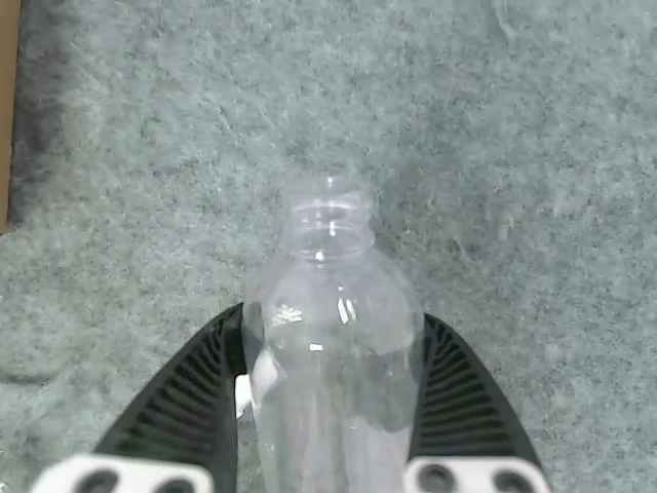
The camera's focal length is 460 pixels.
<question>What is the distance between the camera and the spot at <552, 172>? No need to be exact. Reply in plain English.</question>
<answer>That's 247 millimeters.</answer>
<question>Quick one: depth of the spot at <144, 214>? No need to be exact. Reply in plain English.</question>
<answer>The depth is 223 millimeters.</answer>
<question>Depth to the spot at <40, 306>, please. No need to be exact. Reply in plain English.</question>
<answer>Its depth is about 215 millimeters.</answer>
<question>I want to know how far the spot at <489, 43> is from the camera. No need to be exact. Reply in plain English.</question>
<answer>Looks like 249 millimeters.</answer>
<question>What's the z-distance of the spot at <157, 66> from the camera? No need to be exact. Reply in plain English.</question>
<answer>About 230 millimeters.</answer>
